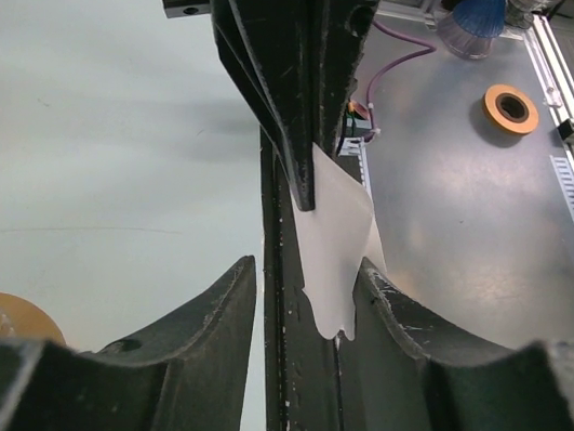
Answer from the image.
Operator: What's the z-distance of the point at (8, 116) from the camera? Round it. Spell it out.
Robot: fifty-three centimetres
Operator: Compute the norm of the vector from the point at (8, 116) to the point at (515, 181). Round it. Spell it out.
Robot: seventy-one centimetres
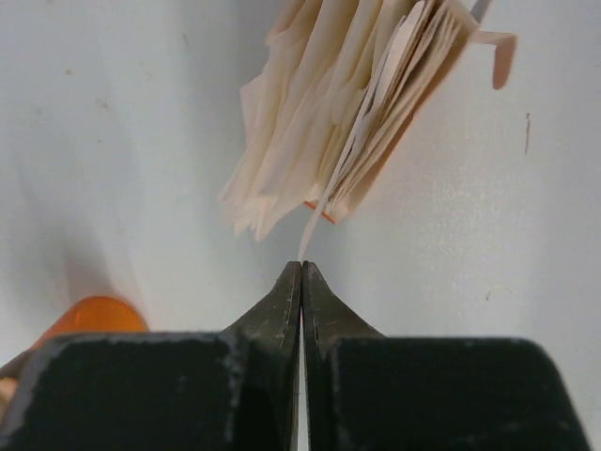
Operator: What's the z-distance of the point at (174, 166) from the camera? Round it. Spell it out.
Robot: twenty-nine centimetres
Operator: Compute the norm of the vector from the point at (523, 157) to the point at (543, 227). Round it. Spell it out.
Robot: five centimetres
